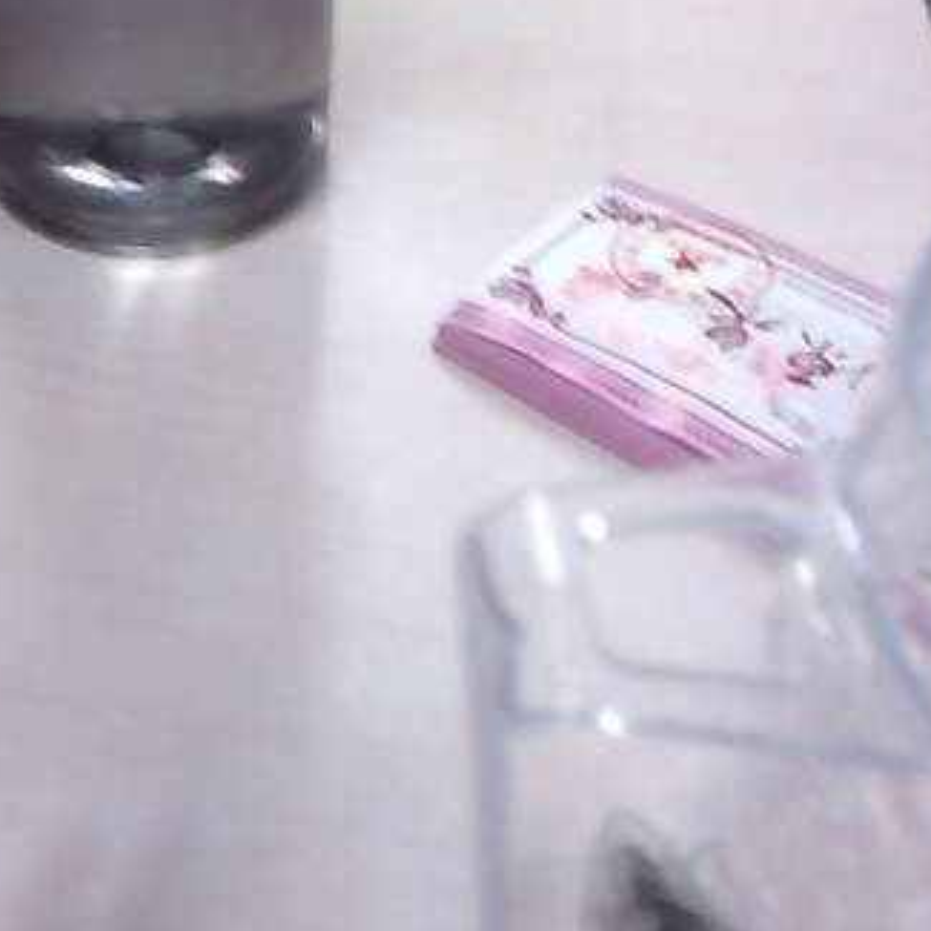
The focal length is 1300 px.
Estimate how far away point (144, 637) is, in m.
0.183
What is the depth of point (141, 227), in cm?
24.0
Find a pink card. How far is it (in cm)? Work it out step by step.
Position in the image: (666, 316)
Edge pixels: (507, 262), (849, 417)
Size in pixels = √((849 − 507)² + (417 − 262)²) = 375 px
Real size ≈ 6.3 cm
Distance from the camera = focal length × real size ÷ size in pixels = 1300 × 6.3 ÷ 375 = 21.8 cm
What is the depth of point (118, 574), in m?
0.191
